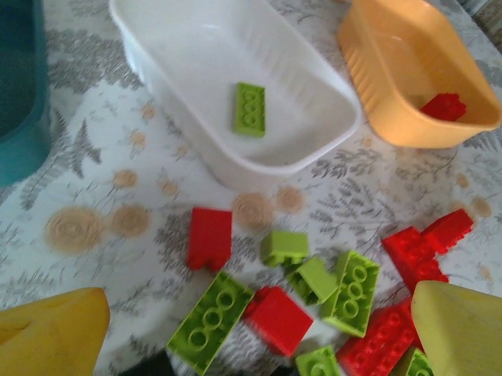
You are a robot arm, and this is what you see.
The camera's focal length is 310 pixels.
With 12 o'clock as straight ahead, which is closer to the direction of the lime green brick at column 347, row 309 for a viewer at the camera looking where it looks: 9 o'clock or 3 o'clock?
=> 3 o'clock.
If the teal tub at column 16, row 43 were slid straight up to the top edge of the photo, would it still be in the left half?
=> Yes.
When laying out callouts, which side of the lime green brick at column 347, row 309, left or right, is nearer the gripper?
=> Left.
